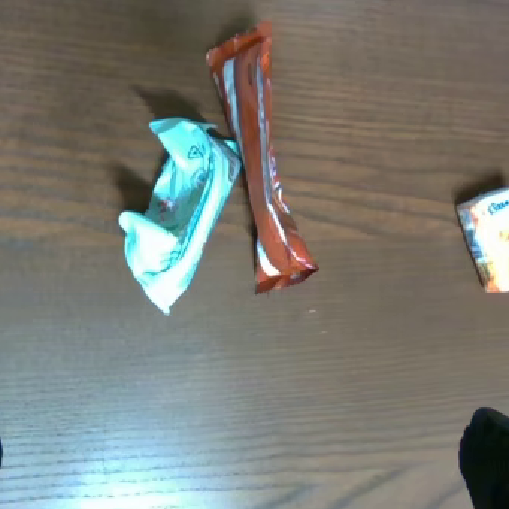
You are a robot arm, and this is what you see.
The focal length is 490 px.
**I'm trying to aim at the small orange packet at [239, 60] — tell me the sideways and up/down shift. (in inches) Answer in JSON. Count right and down as positive.**
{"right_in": 0.3, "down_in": -2.1}

**Give the depth of the small orange packet at [239, 60] relative to the camera. (in inches) Answer in JSON.**
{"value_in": 12.5}

